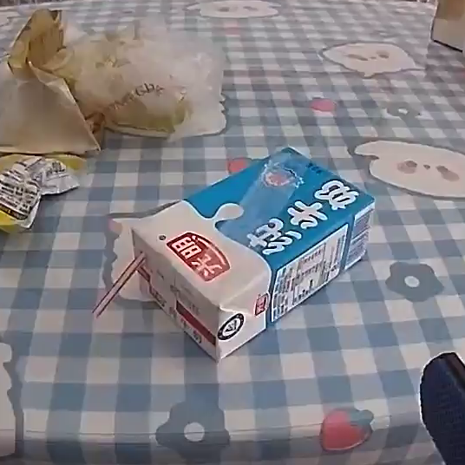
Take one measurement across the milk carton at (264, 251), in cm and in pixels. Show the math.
Actual span ≈ 7.4 cm
Edge pixels: (218, 181), (299, 303)
Span in the image = √((299 − 218)² + (303 − 181)²) = 146 px
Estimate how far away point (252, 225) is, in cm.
25.2
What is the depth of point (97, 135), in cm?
37.4
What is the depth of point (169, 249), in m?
0.238
